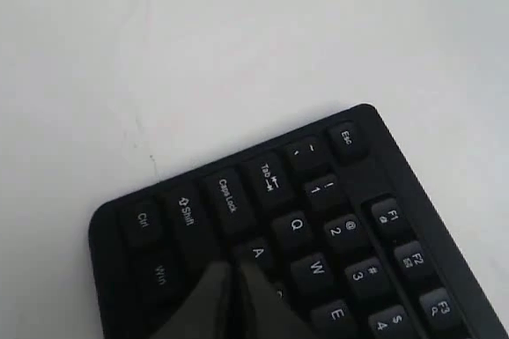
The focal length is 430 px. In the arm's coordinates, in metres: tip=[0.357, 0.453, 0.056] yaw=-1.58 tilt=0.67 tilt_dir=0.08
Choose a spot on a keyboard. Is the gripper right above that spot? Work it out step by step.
Keyboard: pixel (324, 202)
Going straight down, the gripper lands at: (237, 321)
Offset right in the image ≈ 0.036 m
Offset up in the image ≈ 0.046 m
Image right, in the arm's axes = (cos(yaw), sin(yaw)) = (cos(-1.58), sin(-1.58)) = (-0.009, -1.000)
Image up, in the arm's axes = (-sin(yaw), cos(yaw)) = (1.000, -0.009)
Move = offset right * image right + offset up * image up = 0.036 * (-0.009, -1.000) + 0.046 * (1.000, -0.009) = (0.046, -0.036) m
Target = tip + move = (0.357, 0.453) + (0.046, -0.036) = (0.403, 0.417) m
Length of the move = sqrt(0.046^2 + (-0.036)^2) = 0.058 m
Lined up (within 0.02 m)? 0.058 >= 0.02, so no
